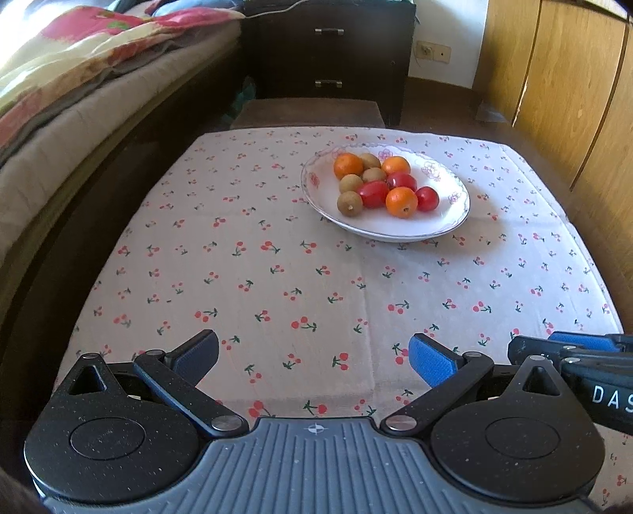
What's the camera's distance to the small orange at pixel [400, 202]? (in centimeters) 28.1 cm
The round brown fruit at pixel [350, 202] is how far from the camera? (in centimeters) 28.6 cm
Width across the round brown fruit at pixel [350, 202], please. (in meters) 0.025 m
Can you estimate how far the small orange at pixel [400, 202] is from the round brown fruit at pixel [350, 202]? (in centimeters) 5.0 cm
